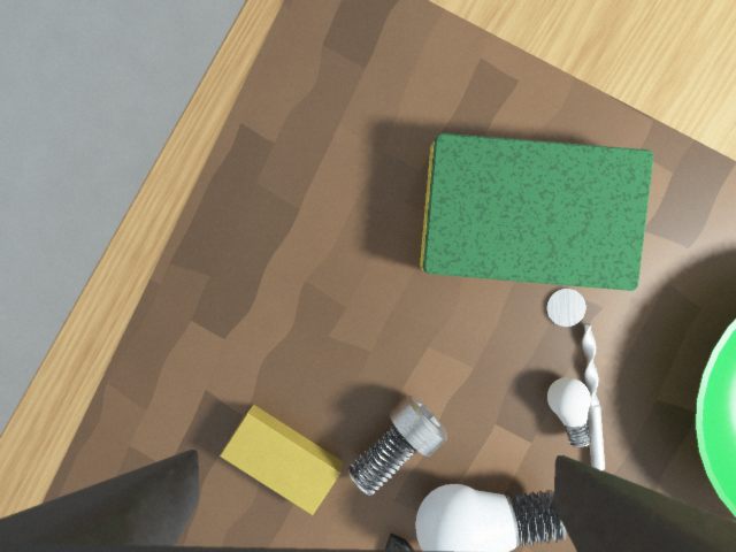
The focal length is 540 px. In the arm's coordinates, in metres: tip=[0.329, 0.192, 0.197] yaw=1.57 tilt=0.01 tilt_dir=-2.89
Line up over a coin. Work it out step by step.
Coin: at (566, 307)
Where the gripper would land: (377, 347)
Gap right in the image ≈ 0.103 m
Gap up in the image ≈ 0.024 m
Image right, in the arm's axes = (cos(yaw), sin(yaw)) = (cos(1.57), sin(1.57)) = (0.001, 1.000)
Image up, in the arm's axes = (-sin(yaw), cos(yaw)) = (-1.000, 0.001)
Move = gap right * image right + gap up * image up = 0.103 * (0.001, 1.000) + 0.024 * (-1.000, 0.001) = (-0.024, 0.103) m
New position = tip + move = (0.329, 0.192) + (-0.024, 0.103) = (0.305, 0.295) m
Distance to move = sqrt((-0.024)^2 + 0.103^2) = 0.106 m
Lined up to begin with (within 0.02 m)? 0.106 >= 0.02, so no
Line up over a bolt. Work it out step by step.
Bolt: at (398, 444)
Where the gripper would land: (377, 347)
Gap right in the image ≈ 0.012 m
Gap up in the image ≈ -0.046 m
Image right, in the arm's axes = (cos(yaw), sin(yaw)) = (cos(1.57), sin(1.57)) = (0.001, 1.000)
Image up, in the arm's axes = (-sin(yaw), cos(yaw)) = (-1.000, 0.001)
Move = gap right * image right + gap up * image up = 0.012 * (0.001, 1.000) + (-0.046) * (-1.000, 0.001) = (0.046, 0.012) m
New position = tip + move = (0.329, 0.192) + (0.046, 0.012) = (0.375, 0.204) m
Distance to move = sqrt(0.046^2 + 0.012^2) = 0.048 m
Lined up to begin with (within 0.02 m)? 0.048 >= 0.02, so no
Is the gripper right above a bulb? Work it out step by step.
Bulb: at (485, 520)
Where the gripper would land: (377, 347)
Gap right in the image ≈ 0.056 m
Gap up in the image ≈ -0.080 m
Image right, in the arm's axes = (cos(yaw), sin(yaw)) = (cos(1.57), sin(1.57)) = (0.001, 1.000)
Image up, in the arm's axes = (-sin(yaw), cos(yaw)) = (-1.000, 0.001)
Move = gap right * image right + gap up * image up = 0.056 * (0.001, 1.000) + (-0.080) * (-1.000, 0.001) = (0.080, 0.056) m
New position = tip + move = (0.329, 0.192) + (0.080, 0.056) = (0.409, 0.248) m
Distance to move = sqrt(0.080^2 + 0.056^2) = 0.098 m
Lined up (within 0.02 m)? 0.098 >= 0.02, so no
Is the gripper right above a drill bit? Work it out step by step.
Drill bit: at (595, 401)
Where the gripper would land: (377, 347)
Gap right in the image ≈ 0.120 m
Gap up in the image ≈ -0.027 m
Image right, in the arm's axes = (cos(yaw), sin(yaw)) = (cos(1.57), sin(1.57)) = (0.001, 1.000)
Image up, in the arm's axes = (-sin(yaw), cos(yaw)) = (-1.000, 0.001)
Move = gap right * image right + gap up * image up = 0.120 * (0.001, 1.000) + (-0.027) * (-1.000, 0.001) = (0.027, 0.120) m
New position = tip + move = (0.329, 0.192) + (0.027, 0.120) = (0.356, 0.312) m
Distance to move = sqrt(0.027^2 + 0.120^2) = 0.123 m
Lined up (within 0.02 m)? 0.123 >= 0.02, so no
